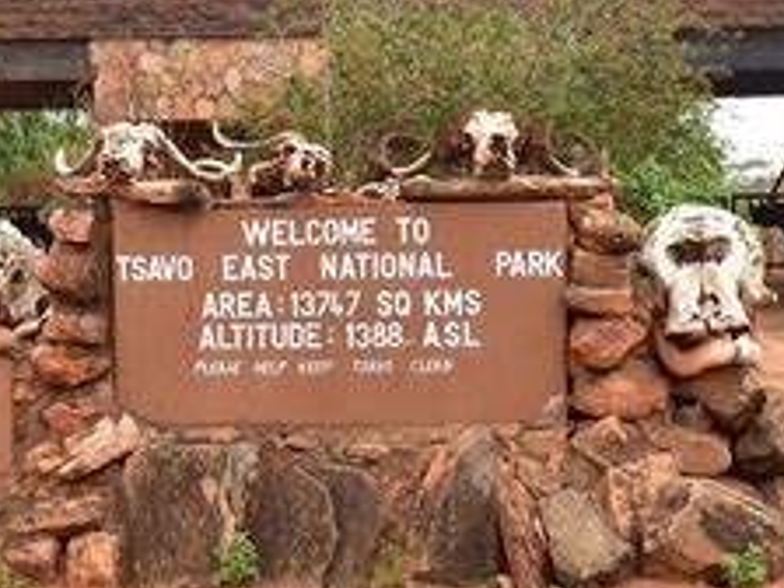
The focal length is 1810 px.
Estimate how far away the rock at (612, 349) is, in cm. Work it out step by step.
Edge pixels: (568, 343), (645, 343)
Physical size ≈ 34.9 cm
Size in the image = 645 − 568 = 77 px
Depth = focal length × physical size ÷ size in the image = 1810 × 34.9 ÷ 77 = 820.4 cm
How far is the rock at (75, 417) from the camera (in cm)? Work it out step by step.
Edge pixels: (43, 424), (102, 398)
Physical size ≈ 29.5 cm
Size in the image = √((102 − 43)² + (424 − 398)²) = 64 px
Depth = focal length × physical size ÷ size in the image = 1810 × 29.5 ÷ 64 = 834.3 cm
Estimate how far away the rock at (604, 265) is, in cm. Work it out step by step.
Edge pixels: (569, 265), (630, 272)
Physical size ≈ 28.1 cm
Size in the image = √((630 − 569)² + (272 − 265)²) = 61 px
Depth = focal length × physical size ÷ size in the image = 1810 × 28.1 ÷ 61 = 833.8 cm
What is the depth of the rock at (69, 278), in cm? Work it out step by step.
Edge pixels: (39, 274), (108, 274)
Physical size ≈ 31.7 cm
Size in the image = 108 − 39 = 69 px
Depth = focal length × physical size ÷ size in the image = 1810 × 31.7 ÷ 69 = 831.6 cm
